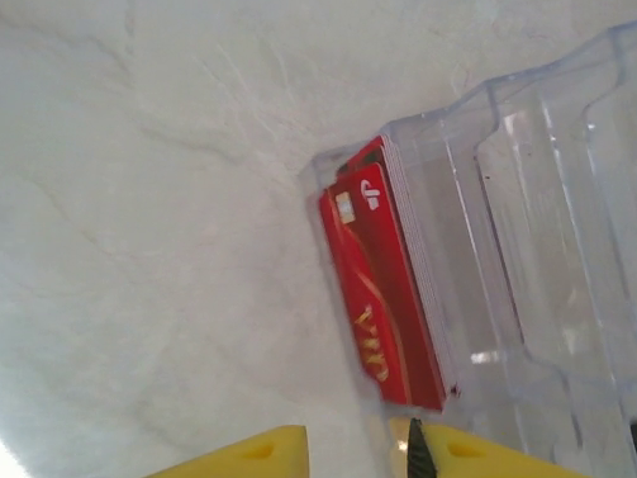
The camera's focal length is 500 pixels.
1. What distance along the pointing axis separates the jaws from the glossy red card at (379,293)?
Approximately 8.7cm.
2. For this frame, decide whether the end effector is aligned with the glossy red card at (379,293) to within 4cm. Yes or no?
Yes.
